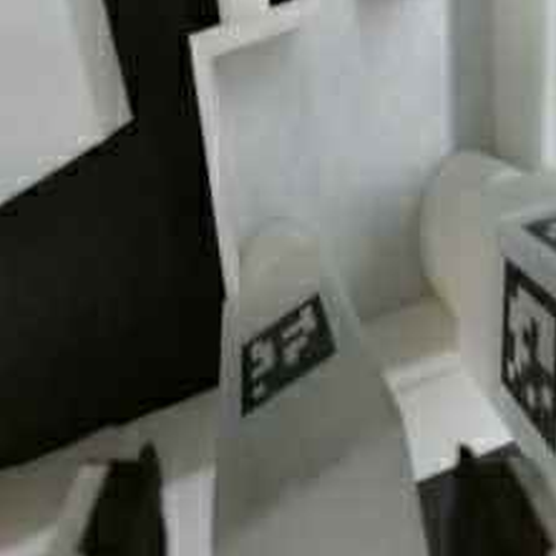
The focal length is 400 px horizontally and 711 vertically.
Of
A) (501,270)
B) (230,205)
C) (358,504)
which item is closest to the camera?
(358,504)

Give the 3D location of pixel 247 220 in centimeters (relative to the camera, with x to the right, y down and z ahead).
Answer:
(-1.1, -1.1, 13.9)

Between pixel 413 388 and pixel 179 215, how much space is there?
0.084m

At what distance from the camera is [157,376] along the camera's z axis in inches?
5.65

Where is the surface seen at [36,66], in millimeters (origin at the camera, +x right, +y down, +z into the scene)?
(-57, -28, 95)

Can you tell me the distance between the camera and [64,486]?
132 millimetres

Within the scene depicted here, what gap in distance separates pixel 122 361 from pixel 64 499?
0.030 metres

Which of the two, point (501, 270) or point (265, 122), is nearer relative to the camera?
point (501, 270)

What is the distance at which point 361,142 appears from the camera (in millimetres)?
138

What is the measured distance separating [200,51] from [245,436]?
0.059 metres

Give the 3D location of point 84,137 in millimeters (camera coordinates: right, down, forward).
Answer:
(-48, -20, 99)

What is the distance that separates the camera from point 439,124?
0.139 meters

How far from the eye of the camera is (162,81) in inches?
5.02

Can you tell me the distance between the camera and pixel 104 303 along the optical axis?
0.138 m

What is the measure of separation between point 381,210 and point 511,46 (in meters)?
0.050

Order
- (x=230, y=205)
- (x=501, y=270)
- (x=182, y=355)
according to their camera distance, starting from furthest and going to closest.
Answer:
(x=182, y=355)
(x=230, y=205)
(x=501, y=270)

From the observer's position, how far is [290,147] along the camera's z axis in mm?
136

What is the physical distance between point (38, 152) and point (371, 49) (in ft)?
0.326

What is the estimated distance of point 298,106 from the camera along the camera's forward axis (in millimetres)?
133

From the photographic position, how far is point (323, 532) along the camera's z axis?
62 millimetres

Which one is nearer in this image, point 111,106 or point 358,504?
point 358,504

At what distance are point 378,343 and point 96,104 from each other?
0.097 m

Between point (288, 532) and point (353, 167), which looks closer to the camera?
point (288, 532)
